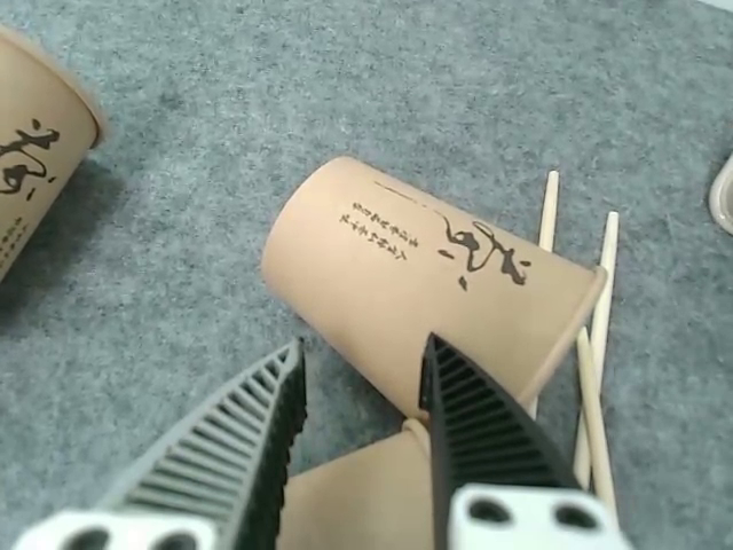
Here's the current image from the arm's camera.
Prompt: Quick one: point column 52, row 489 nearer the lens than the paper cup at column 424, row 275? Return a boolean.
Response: False

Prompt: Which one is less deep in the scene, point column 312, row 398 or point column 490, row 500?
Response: Point column 490, row 500.

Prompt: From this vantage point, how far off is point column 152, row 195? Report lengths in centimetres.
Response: About 21.6 centimeters.

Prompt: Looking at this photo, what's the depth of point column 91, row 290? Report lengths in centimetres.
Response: About 19.8 centimeters.

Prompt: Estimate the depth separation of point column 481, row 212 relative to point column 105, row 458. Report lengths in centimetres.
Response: About 5.1 centimeters.

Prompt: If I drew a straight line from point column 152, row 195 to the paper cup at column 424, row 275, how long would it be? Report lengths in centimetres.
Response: About 13.2 centimeters.

